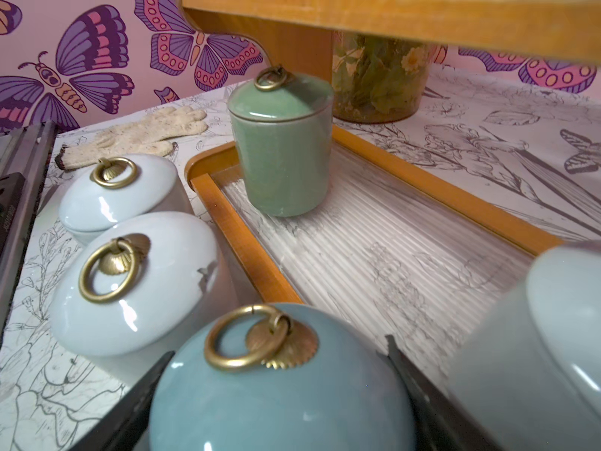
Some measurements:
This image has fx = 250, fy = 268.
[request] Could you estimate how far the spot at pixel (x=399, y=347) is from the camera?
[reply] 163 mm
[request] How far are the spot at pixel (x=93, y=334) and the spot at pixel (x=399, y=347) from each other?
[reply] 160 mm
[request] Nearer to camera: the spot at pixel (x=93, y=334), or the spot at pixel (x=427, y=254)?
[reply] the spot at pixel (x=93, y=334)
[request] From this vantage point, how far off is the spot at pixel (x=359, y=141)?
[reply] 298 mm
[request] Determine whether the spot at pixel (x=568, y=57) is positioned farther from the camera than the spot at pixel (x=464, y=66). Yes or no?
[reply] no
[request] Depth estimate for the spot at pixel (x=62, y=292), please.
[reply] 101 mm
